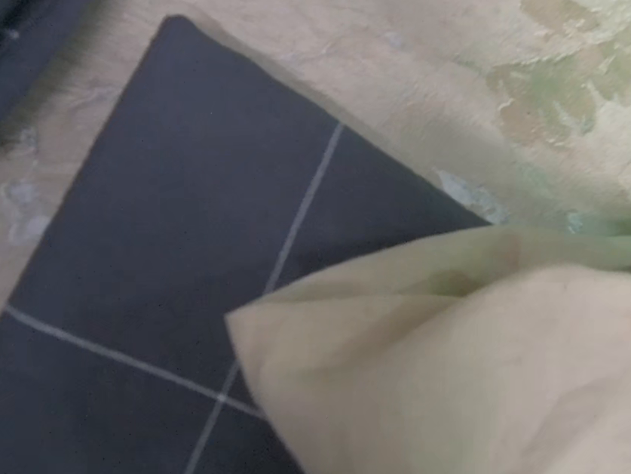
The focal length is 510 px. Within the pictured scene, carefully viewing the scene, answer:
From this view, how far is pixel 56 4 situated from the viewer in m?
0.133

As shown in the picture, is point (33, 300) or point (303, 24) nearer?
point (33, 300)

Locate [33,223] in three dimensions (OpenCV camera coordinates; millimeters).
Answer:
(-59, -1, 135)

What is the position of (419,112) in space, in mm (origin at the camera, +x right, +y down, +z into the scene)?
(31, -33, 148)

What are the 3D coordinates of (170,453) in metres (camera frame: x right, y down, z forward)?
(-0.031, 0.046, 0.122)

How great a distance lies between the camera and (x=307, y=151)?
134mm

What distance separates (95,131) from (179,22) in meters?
0.031

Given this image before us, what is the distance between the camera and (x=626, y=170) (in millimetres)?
151

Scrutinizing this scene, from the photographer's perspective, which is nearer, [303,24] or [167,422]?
[167,422]

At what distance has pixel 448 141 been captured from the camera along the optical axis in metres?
0.147

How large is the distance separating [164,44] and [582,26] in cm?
12.4

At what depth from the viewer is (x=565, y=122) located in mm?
152

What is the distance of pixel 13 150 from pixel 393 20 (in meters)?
0.097

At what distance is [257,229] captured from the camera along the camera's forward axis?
130 millimetres

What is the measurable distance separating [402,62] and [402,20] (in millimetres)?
12

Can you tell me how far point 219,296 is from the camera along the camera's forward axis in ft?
0.416

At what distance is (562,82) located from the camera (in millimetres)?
154

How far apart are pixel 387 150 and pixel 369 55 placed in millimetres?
25

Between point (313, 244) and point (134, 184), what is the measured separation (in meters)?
0.040

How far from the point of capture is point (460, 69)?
15.1 cm

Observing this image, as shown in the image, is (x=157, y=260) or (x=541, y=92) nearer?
(x=157, y=260)
